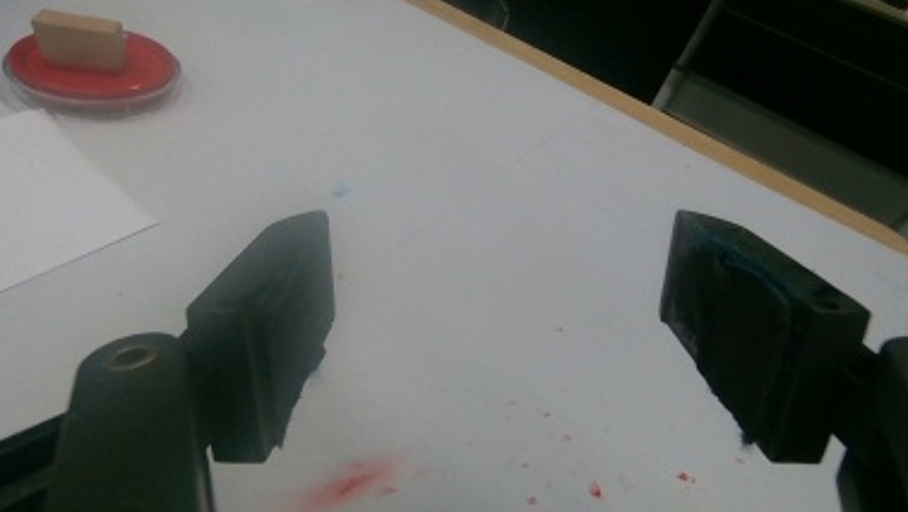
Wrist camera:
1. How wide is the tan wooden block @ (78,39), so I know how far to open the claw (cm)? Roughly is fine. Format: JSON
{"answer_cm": 3}
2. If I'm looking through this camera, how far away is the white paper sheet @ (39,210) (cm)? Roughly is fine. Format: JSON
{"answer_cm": 21}
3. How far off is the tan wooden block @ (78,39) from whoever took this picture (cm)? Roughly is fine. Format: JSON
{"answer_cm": 26}
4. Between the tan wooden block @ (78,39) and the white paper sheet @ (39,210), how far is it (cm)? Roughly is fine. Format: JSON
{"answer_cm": 10}
